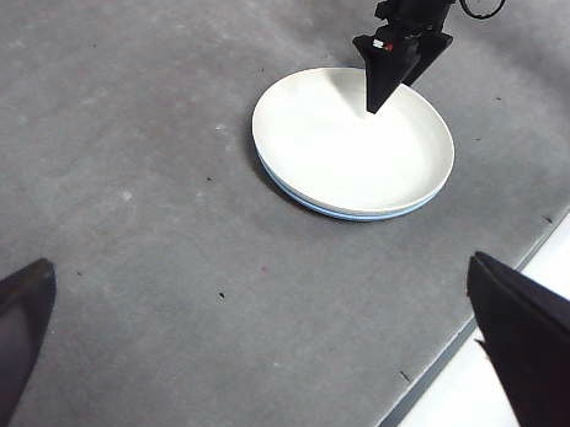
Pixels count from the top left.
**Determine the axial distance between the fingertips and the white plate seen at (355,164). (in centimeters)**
40.9

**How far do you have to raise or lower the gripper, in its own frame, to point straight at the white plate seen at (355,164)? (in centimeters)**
15.0 down

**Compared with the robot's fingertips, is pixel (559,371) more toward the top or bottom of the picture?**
bottom

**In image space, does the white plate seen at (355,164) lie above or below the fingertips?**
above

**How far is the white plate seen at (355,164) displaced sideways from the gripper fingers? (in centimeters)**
9.0 right

